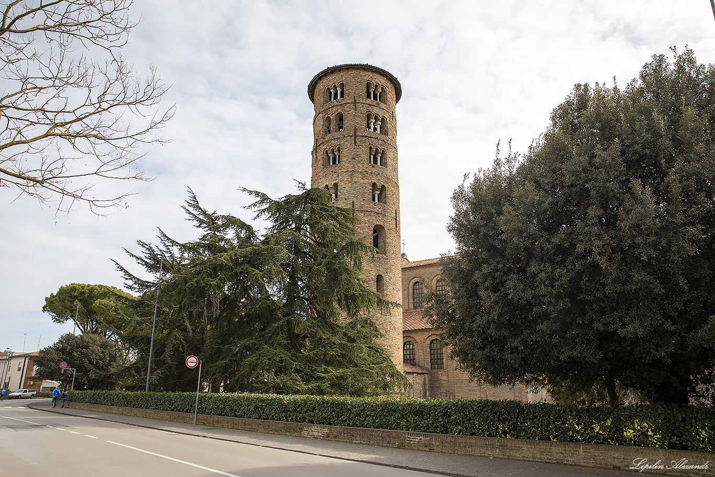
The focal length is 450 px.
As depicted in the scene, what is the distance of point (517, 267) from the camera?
1062cm

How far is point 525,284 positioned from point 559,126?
4265mm

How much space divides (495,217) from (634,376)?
4.59 metres

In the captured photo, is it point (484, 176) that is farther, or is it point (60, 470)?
point (484, 176)

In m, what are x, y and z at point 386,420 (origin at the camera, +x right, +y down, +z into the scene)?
(0.86, 5.38, 13.22)

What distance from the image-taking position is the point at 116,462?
31.1ft

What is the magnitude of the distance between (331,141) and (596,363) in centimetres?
2409

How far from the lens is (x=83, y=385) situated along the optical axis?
1382 inches

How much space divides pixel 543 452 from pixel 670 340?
3.76 meters

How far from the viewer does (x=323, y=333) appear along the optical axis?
66.5 ft

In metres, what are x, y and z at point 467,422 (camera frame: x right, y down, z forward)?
(2.86, 4.79, 11.60)

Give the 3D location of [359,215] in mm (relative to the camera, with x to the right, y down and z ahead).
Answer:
(116, -1458, 28250)

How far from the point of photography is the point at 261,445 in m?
13.1

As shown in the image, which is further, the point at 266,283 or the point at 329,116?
the point at 329,116

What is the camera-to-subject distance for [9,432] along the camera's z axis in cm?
1502

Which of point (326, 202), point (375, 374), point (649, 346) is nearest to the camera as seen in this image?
point (649, 346)

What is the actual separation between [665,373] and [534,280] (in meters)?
3.17

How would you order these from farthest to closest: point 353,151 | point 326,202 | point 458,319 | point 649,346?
1. point 353,151
2. point 326,202
3. point 458,319
4. point 649,346

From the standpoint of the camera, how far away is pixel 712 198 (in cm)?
858

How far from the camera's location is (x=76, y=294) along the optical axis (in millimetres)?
46906

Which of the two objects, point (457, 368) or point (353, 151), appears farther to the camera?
point (353, 151)

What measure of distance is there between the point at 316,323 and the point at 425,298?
9.30 m

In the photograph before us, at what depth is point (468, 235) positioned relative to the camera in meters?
12.0
